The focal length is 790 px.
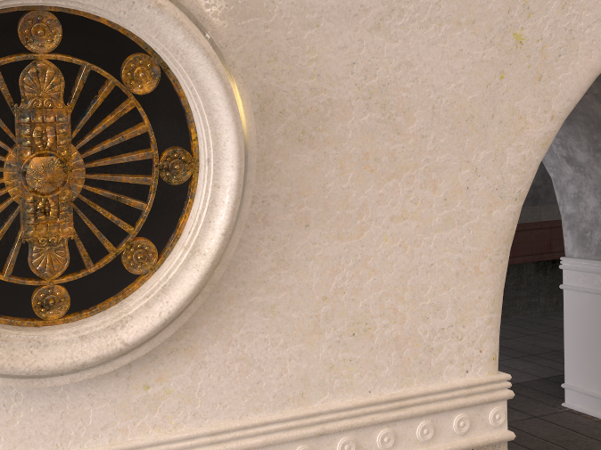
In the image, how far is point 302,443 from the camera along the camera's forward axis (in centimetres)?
267

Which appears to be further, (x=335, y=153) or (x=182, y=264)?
(x=335, y=153)

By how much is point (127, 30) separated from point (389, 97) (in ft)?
2.85

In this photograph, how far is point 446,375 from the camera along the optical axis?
9.56ft

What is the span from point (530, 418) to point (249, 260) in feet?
14.7

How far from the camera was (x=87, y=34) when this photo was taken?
2.39 m

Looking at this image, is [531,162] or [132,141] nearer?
[132,141]

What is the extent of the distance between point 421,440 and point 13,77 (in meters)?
1.88

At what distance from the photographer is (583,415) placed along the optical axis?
6296 millimetres

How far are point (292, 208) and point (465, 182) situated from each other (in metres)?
0.66

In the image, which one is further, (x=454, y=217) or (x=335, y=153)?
(x=454, y=217)

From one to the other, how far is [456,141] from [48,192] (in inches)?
53.4

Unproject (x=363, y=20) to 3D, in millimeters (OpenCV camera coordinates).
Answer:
(184, -603, 2371)

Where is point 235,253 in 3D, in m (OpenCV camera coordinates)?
(-0.20, 0.09, 2.47)

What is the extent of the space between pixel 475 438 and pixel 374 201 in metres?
1.02

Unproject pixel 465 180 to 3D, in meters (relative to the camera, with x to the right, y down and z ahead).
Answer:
(0.57, -0.15, 2.78)

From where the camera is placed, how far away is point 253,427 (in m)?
2.59

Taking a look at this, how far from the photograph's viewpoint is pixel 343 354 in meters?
2.72

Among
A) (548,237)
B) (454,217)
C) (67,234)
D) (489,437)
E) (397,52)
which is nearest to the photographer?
(67,234)

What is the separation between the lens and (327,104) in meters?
2.44

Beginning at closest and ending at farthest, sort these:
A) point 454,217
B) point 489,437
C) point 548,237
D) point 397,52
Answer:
point 397,52 < point 454,217 < point 489,437 < point 548,237

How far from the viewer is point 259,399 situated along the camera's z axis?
260cm

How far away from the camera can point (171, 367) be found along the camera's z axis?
245 centimetres
